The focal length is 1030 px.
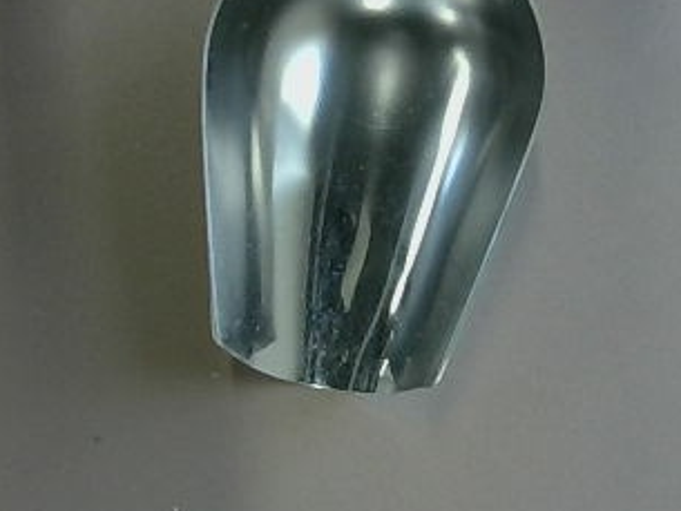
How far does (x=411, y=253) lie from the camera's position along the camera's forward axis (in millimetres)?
304

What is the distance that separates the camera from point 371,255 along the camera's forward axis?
0.306 meters

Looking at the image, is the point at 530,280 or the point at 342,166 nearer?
the point at 342,166

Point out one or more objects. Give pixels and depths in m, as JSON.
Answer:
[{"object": "metal scoop", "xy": [369, 201], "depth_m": 0.304}]

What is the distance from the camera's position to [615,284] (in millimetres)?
324

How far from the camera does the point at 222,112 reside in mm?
295

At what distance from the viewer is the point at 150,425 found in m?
0.333

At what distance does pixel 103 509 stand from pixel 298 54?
0.157 metres

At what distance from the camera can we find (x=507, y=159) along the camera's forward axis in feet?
0.970

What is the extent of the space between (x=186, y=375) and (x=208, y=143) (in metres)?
0.080

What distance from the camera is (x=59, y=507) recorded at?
1.098 ft

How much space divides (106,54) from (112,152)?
32 mm

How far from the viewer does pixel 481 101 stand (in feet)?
0.973

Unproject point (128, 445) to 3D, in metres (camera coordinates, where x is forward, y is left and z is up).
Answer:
(0.333, 0.067, -0.060)

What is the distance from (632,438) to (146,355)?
0.156m

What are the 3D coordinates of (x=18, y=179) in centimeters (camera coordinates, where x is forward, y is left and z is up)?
(33.3, 10.3, 2.4)

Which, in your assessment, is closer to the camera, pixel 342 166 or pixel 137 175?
pixel 342 166
